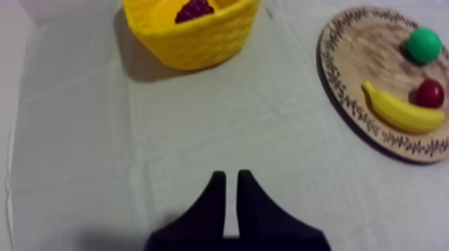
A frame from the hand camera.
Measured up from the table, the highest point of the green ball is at 6 cm.
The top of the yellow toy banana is 4 cm above the table.
